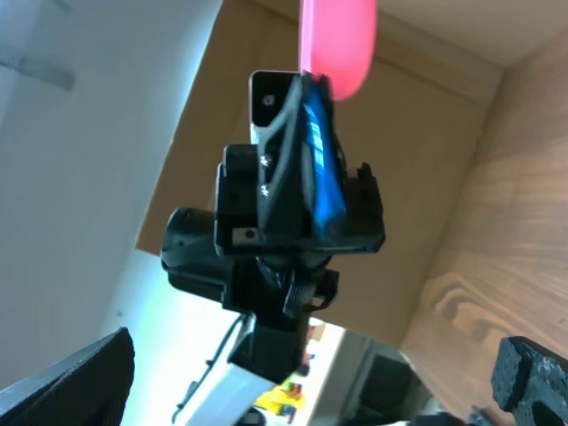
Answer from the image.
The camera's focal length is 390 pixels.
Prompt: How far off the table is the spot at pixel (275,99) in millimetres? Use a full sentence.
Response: The spot at pixel (275,99) is 437mm above the table.

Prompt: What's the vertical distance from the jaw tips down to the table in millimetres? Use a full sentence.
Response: The tool tip's height over the table is 384mm.

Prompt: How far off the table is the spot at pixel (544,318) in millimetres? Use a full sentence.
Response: Relative to the table, the height of the spot at pixel (544,318) is 0mm.

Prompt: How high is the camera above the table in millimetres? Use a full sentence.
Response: The lens's height over the table is 405mm.

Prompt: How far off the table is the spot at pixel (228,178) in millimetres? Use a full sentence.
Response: Relative to the table, the height of the spot at pixel (228,178) is 444mm.

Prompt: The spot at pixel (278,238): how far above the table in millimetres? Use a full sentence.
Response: Measured up from the table, the spot at pixel (278,238) is at 403mm.

